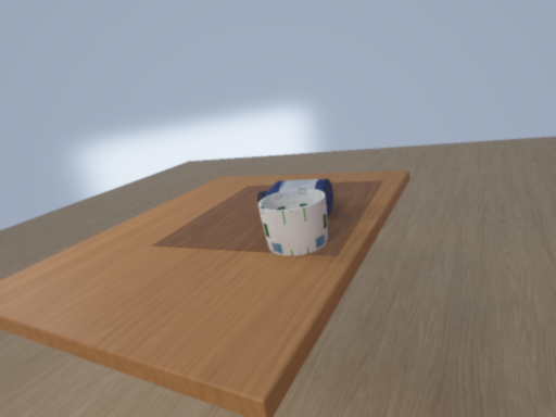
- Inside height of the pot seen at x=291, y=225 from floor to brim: 0.070 m
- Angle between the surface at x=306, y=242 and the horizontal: 85°
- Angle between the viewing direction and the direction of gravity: 72°
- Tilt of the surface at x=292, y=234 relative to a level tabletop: 86°
